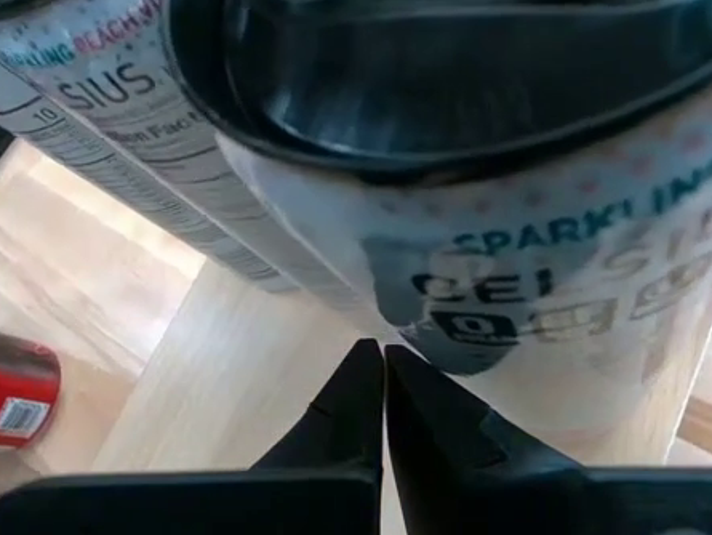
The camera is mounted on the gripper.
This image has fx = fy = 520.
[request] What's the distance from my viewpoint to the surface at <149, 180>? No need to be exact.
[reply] Approximately 14 cm.
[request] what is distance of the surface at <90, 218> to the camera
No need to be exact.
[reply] Roughly 37 cm from the viewpoint.
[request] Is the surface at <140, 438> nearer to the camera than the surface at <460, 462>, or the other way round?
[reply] It looks like the surface at <460, 462> is nearer.
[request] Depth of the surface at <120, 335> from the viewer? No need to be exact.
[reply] Depth: 31 cm.
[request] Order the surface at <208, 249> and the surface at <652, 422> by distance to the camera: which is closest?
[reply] Pretty sure it's the surface at <652, 422>.
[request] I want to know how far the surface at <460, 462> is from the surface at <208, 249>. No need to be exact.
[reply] About 14 cm, straight-line.
